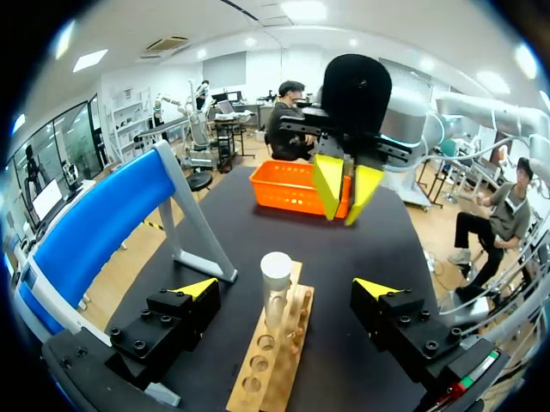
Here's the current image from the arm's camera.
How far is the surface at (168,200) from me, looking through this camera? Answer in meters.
Roughly 0.261 meters

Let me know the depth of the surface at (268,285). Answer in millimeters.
Roughly 141 millimeters

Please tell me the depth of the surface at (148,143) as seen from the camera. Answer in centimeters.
Roughly 316.6 centimeters

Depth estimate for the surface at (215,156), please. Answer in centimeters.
Roughly 238.3 centimeters

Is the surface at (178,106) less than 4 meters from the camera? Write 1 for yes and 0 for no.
1

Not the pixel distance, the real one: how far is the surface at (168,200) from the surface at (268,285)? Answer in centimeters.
Roughly 23.1 centimeters

